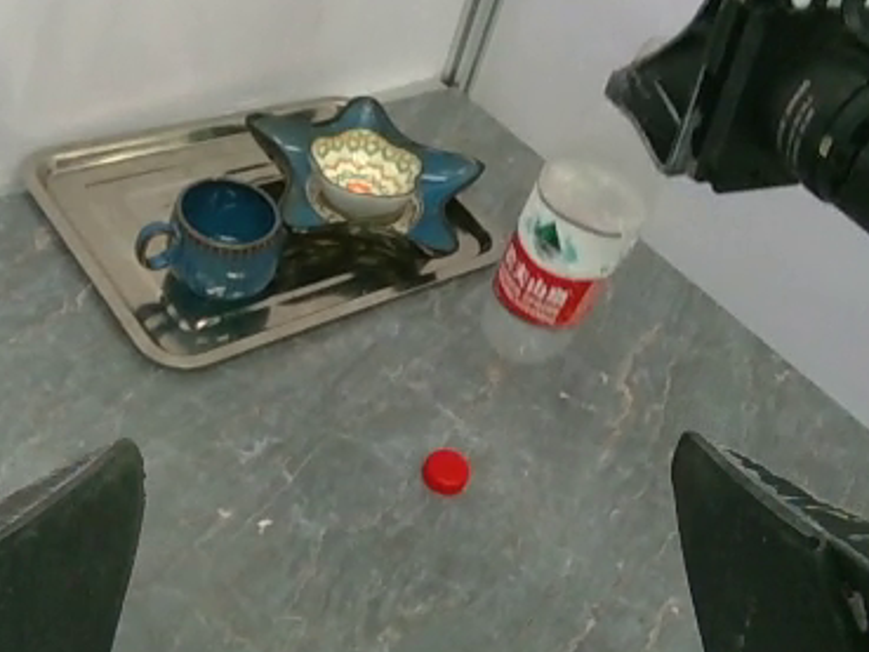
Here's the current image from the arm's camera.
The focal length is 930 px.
1. Which horizontal direction does the bottle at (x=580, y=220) take toward the blue star-shaped dish at (x=288, y=137) in this image, right or left?
left
2. Where the bottle is the reference, is the blue cup right or left of it in the photo?
left
3. Suppose the fingers open to 0.1 meters. Is the blue cup too wide to slip between them? Answer yes or no.
No
